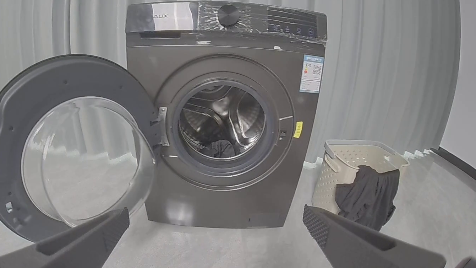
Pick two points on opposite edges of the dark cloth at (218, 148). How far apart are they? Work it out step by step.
Physical span ≈ 13.2 cm
Edge pixels: (203, 148), (233, 148)
Span in the image = 233 - 203 = 30 px
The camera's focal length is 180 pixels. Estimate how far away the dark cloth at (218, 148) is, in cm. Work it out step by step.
Depth = focal length · physical span / span in the image = 180 · 13.2 / 30 = 79.2 cm
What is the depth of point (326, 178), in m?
0.72
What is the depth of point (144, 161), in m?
0.44
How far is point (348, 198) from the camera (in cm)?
54.6
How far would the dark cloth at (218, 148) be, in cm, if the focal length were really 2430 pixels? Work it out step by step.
Depth = focal length · physical span / span in the image = 2430 · 13.2 / 30 = 1069.2 cm
